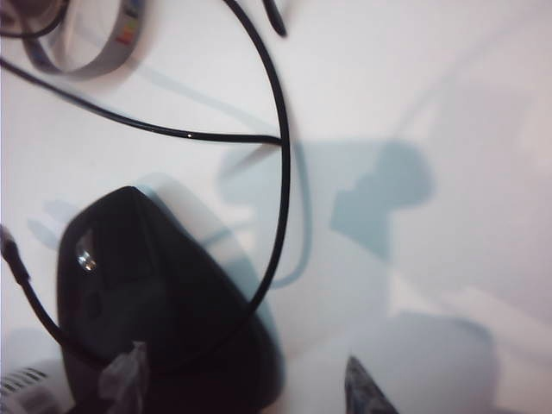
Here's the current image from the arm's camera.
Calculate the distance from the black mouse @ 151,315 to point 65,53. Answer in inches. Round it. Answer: roughly 5 inches
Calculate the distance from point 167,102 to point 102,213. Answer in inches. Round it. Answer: roughly 2 inches
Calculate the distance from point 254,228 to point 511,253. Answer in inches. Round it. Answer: roughly 4 inches
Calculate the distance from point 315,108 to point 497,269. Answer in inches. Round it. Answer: roughly 3 inches
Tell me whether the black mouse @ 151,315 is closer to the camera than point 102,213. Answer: yes
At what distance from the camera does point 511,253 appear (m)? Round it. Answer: roughly 0.13 metres
